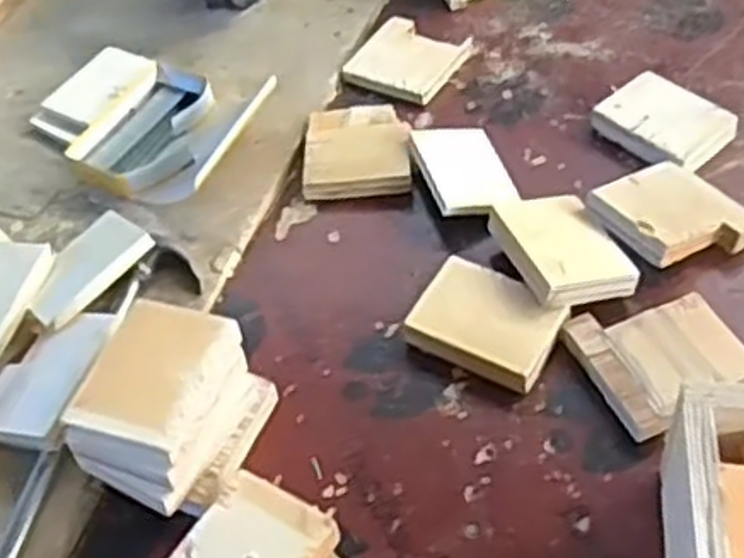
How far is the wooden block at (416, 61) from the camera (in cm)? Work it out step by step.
Edges: (341, 76), (472, 39)
Actual size ≈ 12.2 cm
Size in the image = sqrt((472 - 341)^2 + (76 - 39)^2) = 136 px
Focal length ≈ 1010 px
Depth = focal length * actual size / size in the image = 1010 * 12.2 / 136 = 90.6 cm
